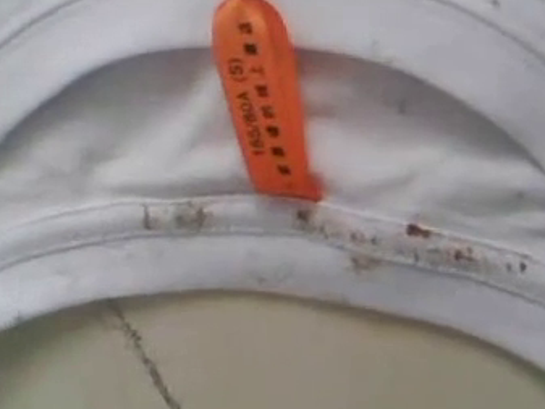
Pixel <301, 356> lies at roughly 0.209 meters from the camera.
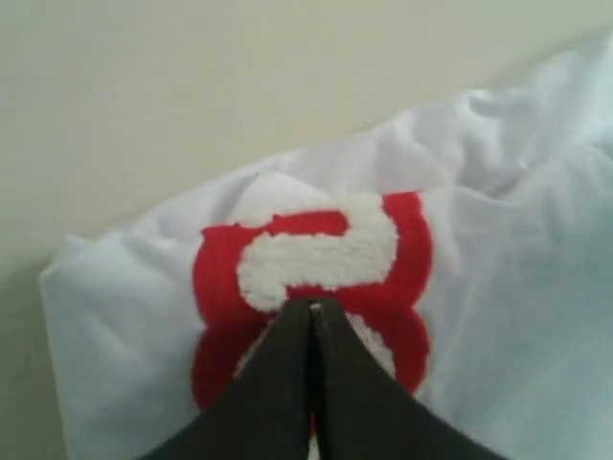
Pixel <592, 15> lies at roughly 0.230 meters from the camera.
